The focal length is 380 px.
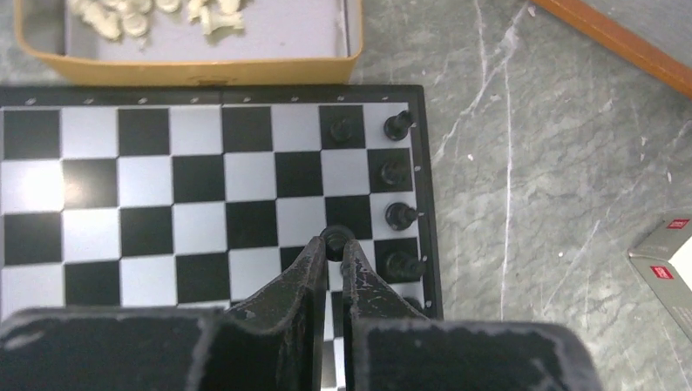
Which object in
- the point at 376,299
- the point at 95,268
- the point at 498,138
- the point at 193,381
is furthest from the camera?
the point at 498,138

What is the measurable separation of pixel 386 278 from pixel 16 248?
0.744 ft

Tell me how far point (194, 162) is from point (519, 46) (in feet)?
0.885

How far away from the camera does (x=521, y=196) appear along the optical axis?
296mm

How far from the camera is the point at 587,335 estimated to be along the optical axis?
11.54 inches

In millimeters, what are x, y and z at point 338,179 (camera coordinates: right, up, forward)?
(-5, 11, 257)

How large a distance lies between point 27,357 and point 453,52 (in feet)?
1.039

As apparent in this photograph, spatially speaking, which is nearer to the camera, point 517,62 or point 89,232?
point 89,232

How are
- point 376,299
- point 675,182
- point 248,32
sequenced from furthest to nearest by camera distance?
1. point 675,182
2. point 248,32
3. point 376,299

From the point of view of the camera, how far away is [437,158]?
28.8 centimetres

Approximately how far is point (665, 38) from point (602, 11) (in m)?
0.066

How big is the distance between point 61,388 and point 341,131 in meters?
0.235

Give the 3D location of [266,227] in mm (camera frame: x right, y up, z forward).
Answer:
(-52, -21, 247)

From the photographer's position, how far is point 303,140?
256 millimetres

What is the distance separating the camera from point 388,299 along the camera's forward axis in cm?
8.7

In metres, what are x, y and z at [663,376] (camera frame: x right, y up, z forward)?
(0.263, -0.150, 0.300)

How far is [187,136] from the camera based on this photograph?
0.245 m

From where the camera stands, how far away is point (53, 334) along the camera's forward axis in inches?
1.30

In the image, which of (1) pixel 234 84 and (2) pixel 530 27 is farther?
(2) pixel 530 27

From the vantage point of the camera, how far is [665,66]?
0.301 meters

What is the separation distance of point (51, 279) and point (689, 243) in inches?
17.35

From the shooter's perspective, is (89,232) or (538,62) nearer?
(89,232)

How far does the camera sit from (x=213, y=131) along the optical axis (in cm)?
24.8
